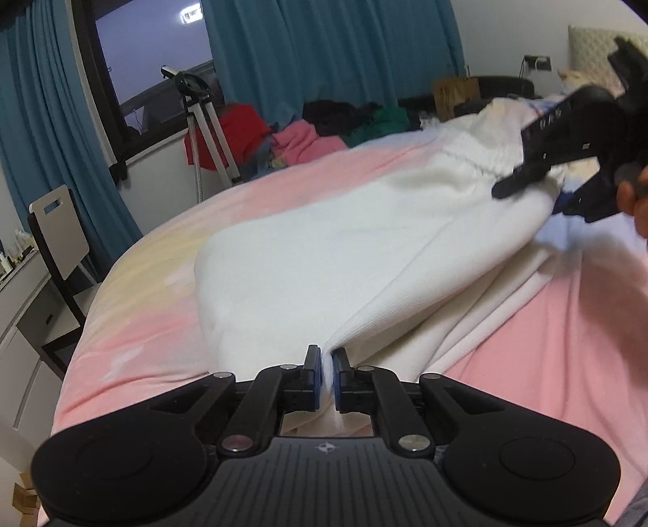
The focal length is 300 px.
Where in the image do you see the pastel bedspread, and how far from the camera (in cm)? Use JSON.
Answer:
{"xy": [162, 316], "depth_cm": 37.6}

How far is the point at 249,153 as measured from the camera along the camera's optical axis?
4.554 ft

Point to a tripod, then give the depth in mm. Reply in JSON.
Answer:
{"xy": [203, 122], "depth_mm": 1058}

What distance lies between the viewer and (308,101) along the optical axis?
1592 millimetres

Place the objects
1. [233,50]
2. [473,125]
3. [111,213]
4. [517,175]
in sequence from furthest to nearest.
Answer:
[111,213]
[233,50]
[473,125]
[517,175]

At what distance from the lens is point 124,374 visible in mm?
297

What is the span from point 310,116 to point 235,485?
1.785 metres

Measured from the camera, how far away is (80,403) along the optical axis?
0.269 meters

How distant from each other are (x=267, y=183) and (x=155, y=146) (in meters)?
1.416

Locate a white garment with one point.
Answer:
(324, 260)

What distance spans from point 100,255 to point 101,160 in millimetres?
612

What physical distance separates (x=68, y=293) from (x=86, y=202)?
765 millimetres

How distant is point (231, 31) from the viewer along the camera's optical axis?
1.227m

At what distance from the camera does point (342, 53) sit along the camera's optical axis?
1.481m

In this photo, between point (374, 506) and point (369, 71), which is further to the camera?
point (369, 71)

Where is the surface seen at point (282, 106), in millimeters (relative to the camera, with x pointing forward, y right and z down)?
(1549, -254, -1006)

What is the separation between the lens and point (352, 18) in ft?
4.443

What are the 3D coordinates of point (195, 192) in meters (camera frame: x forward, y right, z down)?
(1.742, -0.827, -0.557)

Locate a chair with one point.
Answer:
(61, 231)

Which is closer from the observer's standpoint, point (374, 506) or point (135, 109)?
point (374, 506)

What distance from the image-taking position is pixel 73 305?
104.0 cm
